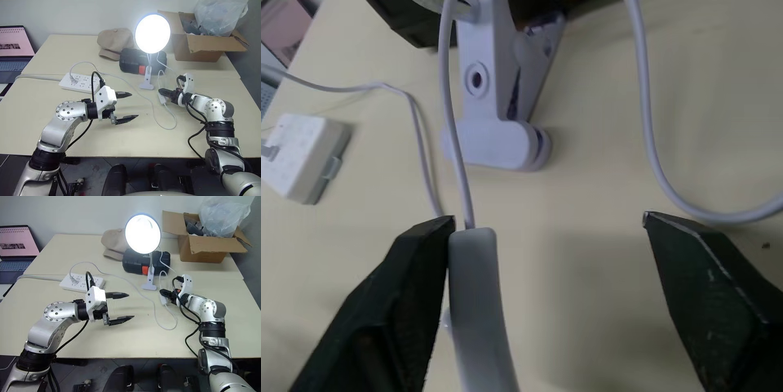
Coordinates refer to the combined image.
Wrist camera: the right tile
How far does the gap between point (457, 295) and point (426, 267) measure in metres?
0.017

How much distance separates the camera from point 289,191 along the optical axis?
0.299 m

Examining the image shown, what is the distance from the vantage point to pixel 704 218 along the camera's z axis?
123mm

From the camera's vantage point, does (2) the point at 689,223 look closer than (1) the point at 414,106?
Yes

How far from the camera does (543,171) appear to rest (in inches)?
6.96

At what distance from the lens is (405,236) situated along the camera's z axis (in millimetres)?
80

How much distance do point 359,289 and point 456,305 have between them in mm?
30

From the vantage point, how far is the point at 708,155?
0.132 metres

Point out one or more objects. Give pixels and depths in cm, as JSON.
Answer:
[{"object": "white switch", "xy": [477, 310], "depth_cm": 8.6}]

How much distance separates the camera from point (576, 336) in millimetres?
129

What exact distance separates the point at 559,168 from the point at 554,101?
0.155 ft

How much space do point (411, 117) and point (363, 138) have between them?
7.1cm

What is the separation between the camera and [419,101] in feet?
0.931

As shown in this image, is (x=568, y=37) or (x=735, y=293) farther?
(x=568, y=37)

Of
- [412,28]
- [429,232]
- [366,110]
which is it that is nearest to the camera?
[429,232]

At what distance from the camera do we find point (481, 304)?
0.086 metres

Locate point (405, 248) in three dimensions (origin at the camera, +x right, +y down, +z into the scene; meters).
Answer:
(-0.026, 0.012, 0.073)

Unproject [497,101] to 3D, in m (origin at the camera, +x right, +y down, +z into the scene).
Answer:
(-0.011, -0.051, 0.175)
